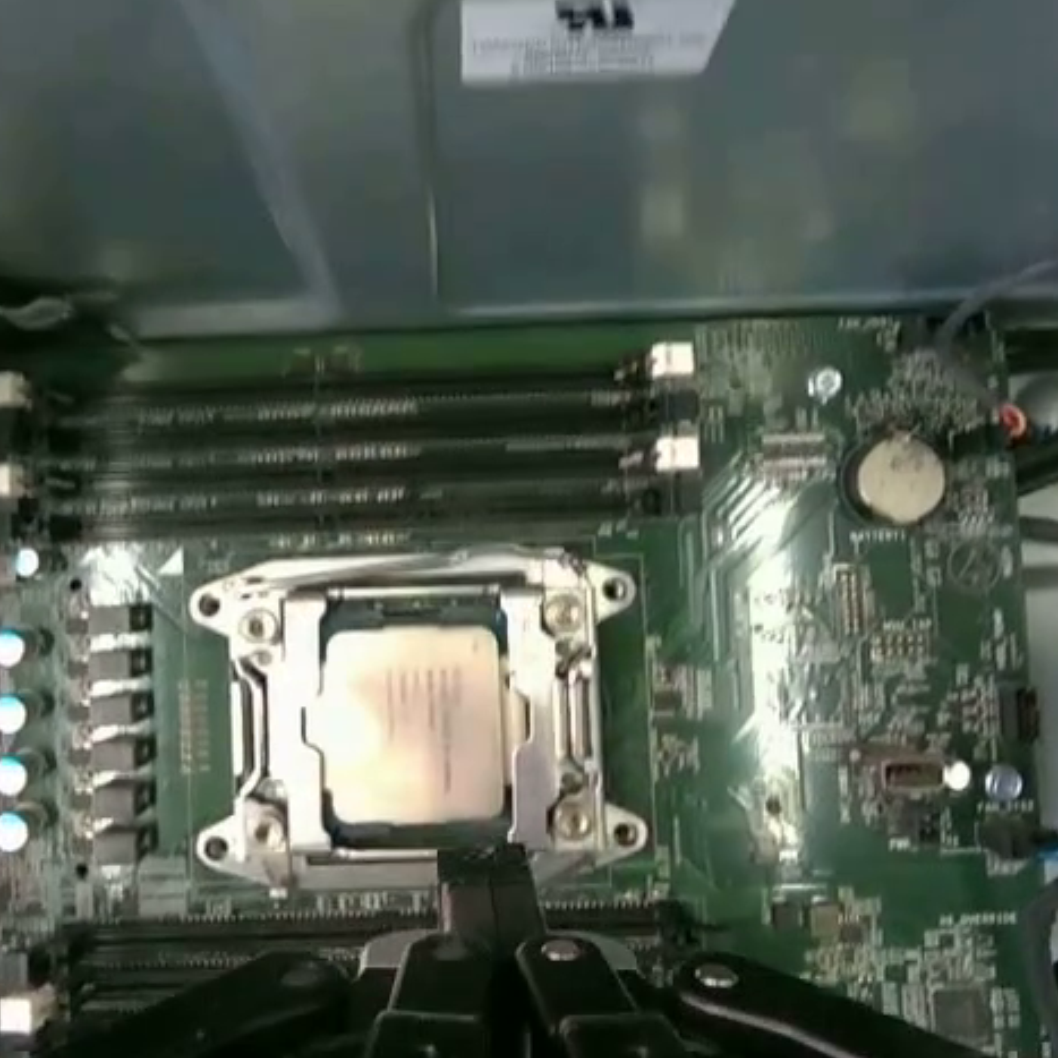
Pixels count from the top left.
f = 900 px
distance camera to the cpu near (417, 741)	7.9 in
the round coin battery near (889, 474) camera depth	8.0 in
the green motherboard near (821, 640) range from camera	8.2 in
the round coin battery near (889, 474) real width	0.8 in
